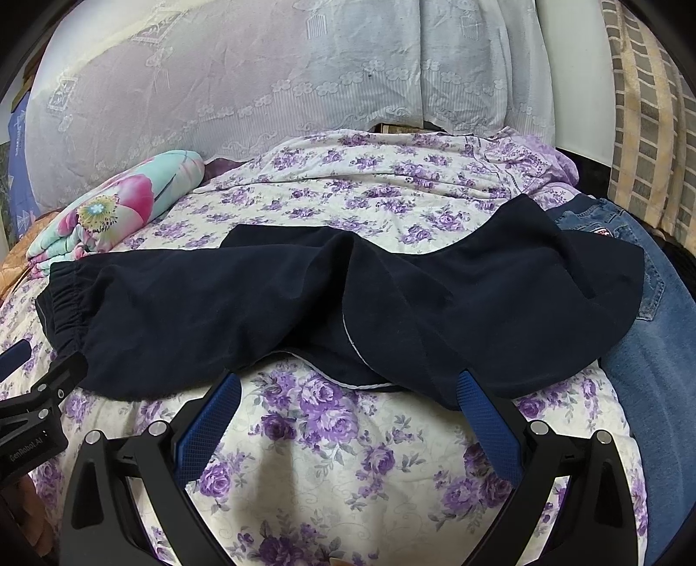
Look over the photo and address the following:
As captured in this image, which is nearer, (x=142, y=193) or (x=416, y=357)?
(x=416, y=357)

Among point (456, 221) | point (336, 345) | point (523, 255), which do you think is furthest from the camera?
point (456, 221)

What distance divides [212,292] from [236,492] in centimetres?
13.1

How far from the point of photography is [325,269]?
0.453 ft

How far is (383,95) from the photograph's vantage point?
19.22 inches

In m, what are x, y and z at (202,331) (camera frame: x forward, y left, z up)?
(0.155, 0.096, -0.023)

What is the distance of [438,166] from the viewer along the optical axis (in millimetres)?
478

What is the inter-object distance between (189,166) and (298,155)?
0.290 m

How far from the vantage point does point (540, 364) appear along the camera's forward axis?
13.5 cm

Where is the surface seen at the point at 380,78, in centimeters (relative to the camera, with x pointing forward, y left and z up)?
(45.8, -7.1, 49.6)

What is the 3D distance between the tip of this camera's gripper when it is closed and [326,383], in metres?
0.039

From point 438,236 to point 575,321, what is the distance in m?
0.212

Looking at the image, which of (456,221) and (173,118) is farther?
(173,118)

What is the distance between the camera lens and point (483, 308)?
0.544ft

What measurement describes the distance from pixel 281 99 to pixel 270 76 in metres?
0.076

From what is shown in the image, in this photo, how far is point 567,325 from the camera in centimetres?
14.1

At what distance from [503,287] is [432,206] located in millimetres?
266

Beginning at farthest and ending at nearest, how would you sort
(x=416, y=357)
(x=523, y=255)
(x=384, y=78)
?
1. (x=384, y=78)
2. (x=523, y=255)
3. (x=416, y=357)

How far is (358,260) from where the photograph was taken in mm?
133

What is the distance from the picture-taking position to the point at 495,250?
218 mm

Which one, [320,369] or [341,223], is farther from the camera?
[341,223]

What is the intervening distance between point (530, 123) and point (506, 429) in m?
0.839

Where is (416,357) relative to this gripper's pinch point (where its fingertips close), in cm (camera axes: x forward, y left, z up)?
(-1.1, -2.9, 0.9)

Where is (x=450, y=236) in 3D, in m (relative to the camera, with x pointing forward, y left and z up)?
(0.327, -0.131, 0.078)

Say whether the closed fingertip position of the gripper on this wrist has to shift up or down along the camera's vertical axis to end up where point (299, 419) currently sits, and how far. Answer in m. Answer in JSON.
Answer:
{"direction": "down", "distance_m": 0.033}

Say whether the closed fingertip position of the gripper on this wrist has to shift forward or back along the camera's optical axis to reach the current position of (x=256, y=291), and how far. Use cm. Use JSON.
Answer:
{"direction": "forward", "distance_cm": 3.7}

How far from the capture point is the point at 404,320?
0.407 feet
